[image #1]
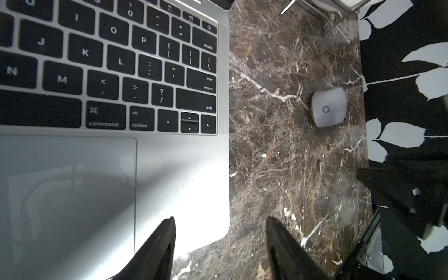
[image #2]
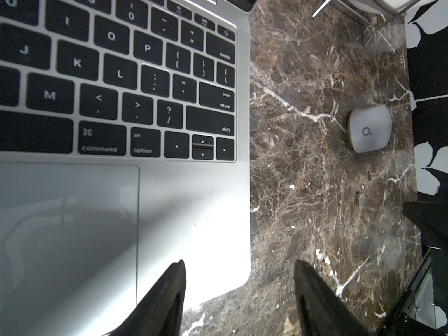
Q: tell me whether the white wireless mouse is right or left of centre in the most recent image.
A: right
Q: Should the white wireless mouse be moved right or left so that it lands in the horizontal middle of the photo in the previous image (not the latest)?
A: left
